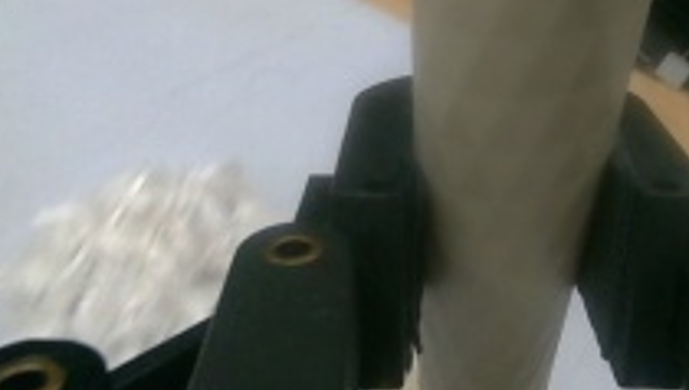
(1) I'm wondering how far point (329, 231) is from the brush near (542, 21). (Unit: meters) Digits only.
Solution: 0.031
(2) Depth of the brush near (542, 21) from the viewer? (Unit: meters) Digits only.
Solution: 0.062
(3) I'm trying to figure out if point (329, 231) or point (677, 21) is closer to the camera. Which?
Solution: point (329, 231)
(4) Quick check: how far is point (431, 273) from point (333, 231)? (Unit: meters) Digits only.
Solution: 0.024
